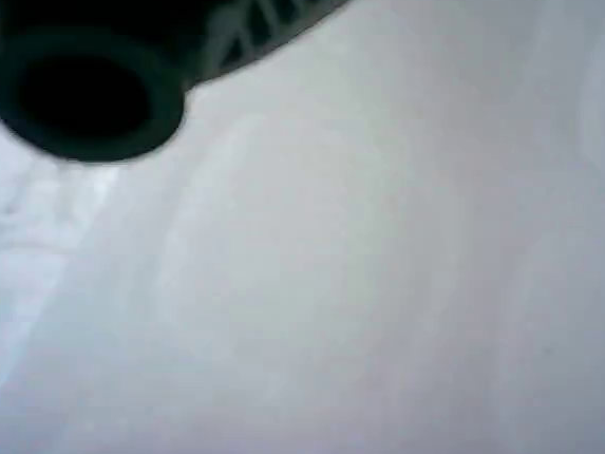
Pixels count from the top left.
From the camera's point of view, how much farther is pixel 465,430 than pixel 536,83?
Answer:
~62 millimeters
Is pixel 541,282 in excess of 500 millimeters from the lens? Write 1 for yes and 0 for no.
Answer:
0
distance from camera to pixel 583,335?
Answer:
~235 millimeters
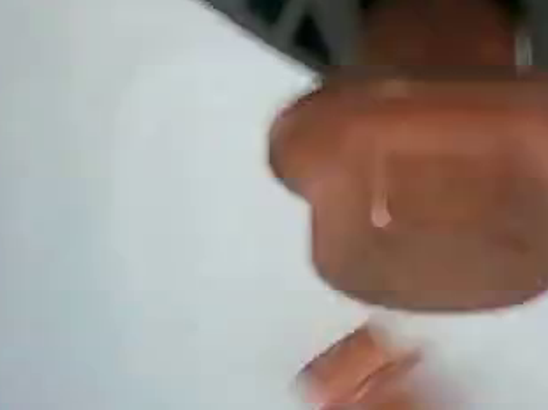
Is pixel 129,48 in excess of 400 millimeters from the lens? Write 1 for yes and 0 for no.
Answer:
0
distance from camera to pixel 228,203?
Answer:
~258 millimeters
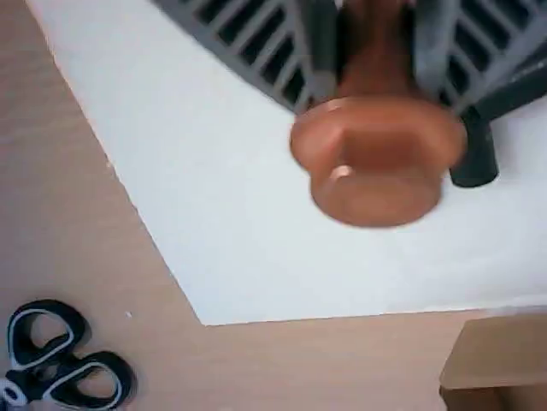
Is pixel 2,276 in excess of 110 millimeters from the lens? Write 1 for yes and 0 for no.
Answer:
1
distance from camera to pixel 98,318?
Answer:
~240 millimeters
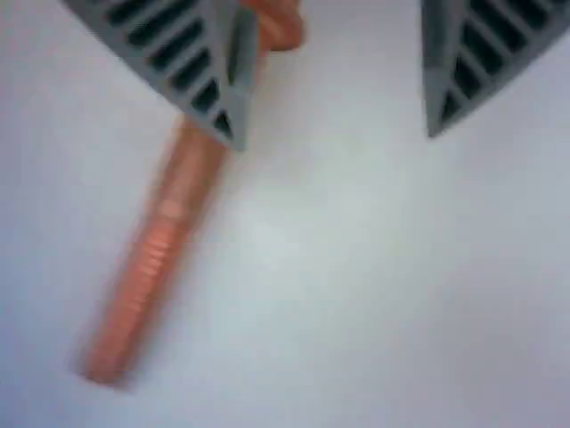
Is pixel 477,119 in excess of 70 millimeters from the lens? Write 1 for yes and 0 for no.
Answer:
1
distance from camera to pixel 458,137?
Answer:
~149 millimeters
